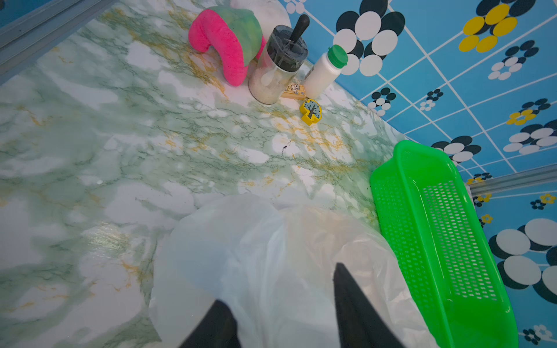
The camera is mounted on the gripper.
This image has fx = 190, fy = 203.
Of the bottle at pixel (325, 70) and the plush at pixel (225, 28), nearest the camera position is the plush.
